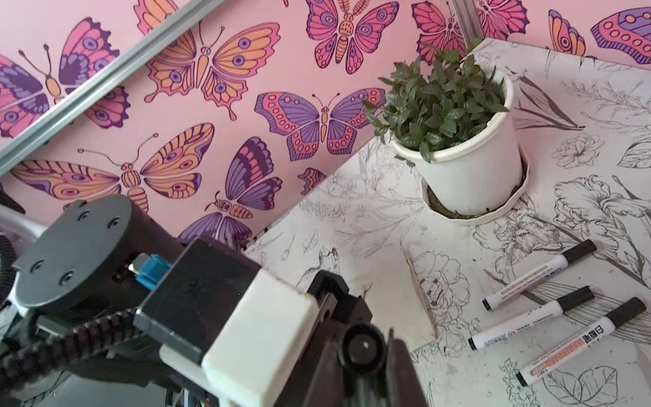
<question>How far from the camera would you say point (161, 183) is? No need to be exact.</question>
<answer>It's 74 centimeters away.</answer>
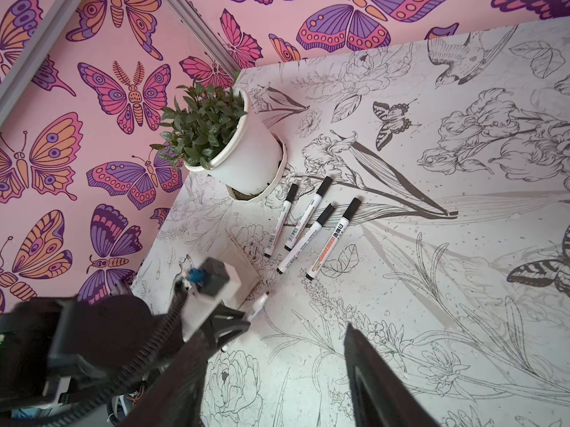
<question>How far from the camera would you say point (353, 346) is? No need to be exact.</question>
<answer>It's 9 centimeters away.</answer>
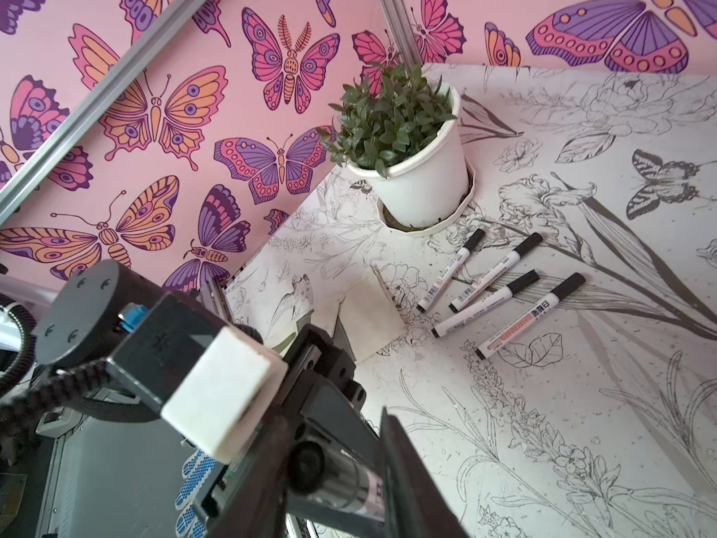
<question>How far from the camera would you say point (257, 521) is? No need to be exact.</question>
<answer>It's 6 centimeters away.</answer>
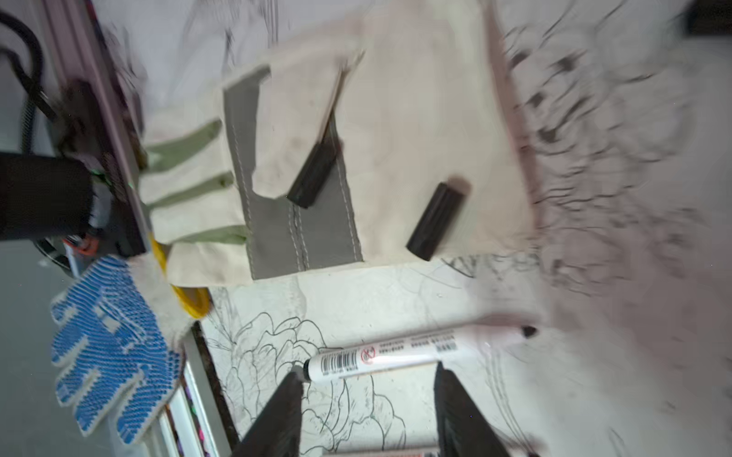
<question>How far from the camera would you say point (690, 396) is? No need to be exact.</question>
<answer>It's 12 centimeters away.</answer>
